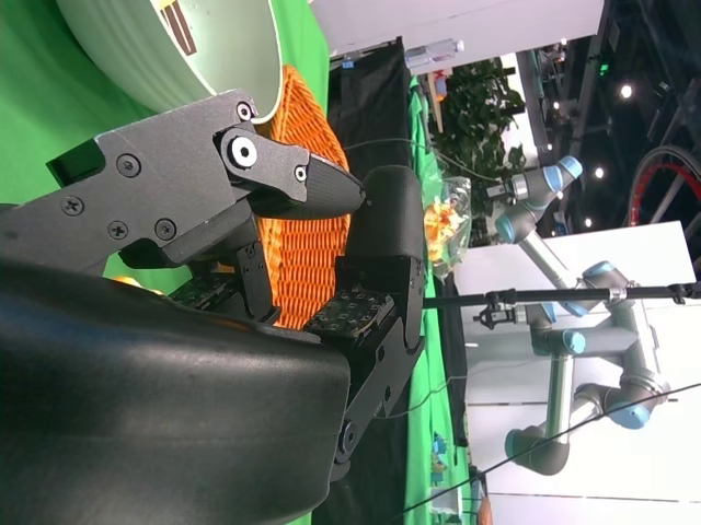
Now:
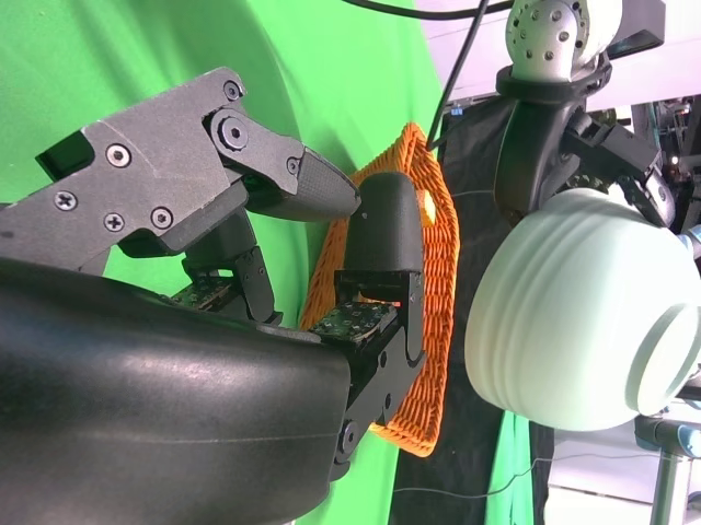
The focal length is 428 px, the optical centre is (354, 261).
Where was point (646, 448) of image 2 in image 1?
[540, 355]
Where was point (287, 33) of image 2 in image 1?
out of view
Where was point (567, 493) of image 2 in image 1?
[483, 408]
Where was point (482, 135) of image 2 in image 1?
[374, 86]
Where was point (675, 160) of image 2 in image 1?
[556, 105]
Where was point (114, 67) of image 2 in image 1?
out of view
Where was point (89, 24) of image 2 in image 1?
out of view
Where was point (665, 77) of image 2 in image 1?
[537, 26]
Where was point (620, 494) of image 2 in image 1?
[526, 400]
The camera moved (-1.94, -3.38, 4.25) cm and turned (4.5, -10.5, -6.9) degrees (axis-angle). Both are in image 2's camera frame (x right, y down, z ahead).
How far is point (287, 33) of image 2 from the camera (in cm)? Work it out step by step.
In image 1: out of view, so can't triangulate
Estimated depth ≈ 36.5 cm
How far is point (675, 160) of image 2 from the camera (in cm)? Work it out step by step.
In image 1: (556, 105)
Lens distortion: small
With the camera's turn undone = (556, 105) rotated by (-4.5, 10.5, 6.9) degrees = (673, 159)
Disparity in x = 673 - 675 = -2 px, too small to triangulate
Estimated depth ≈ 613.5 cm
